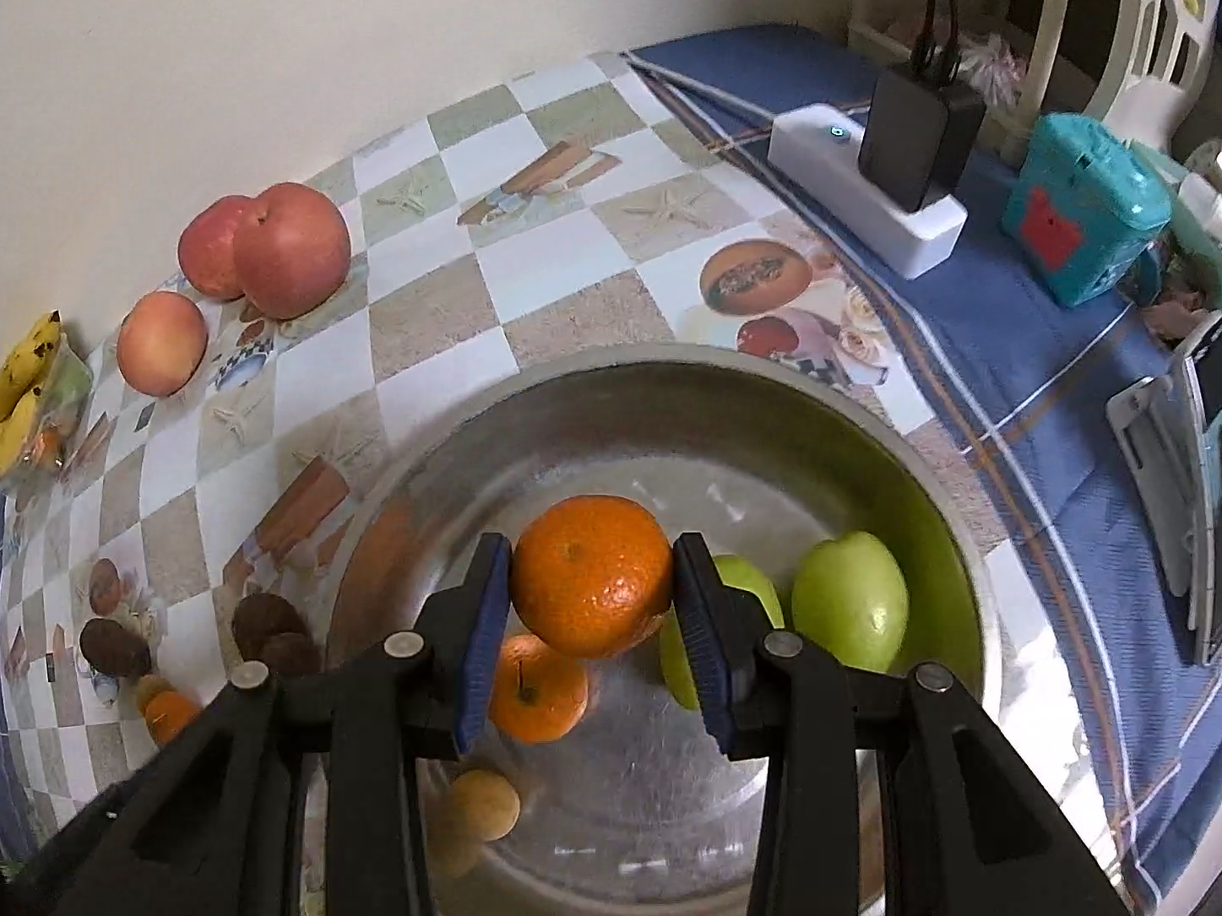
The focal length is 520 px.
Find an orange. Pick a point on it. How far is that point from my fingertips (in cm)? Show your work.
Where the fingertips would meet: at (590, 558), depth ≈ 12.9 cm
Orange: at (590, 582), depth ≈ 10.6 cm
Ahead = object depth - fingertip depth = 10.6 - 12.9 = -2.3 cm
Right of the fingertips ≈ 0.0 cm
Down from the fingertips ≈ -0.1 cm
Total distance = sqrt(ahead^2 + right^2 + down^2) = sqrt((-2.3)^2 + 0.0^2 + (-0.1)^2) = 2.3 cm
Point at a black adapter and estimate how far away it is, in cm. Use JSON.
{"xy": [919, 129], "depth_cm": 16.2}
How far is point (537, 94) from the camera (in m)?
0.323
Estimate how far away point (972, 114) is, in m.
0.147
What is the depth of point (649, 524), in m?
0.117
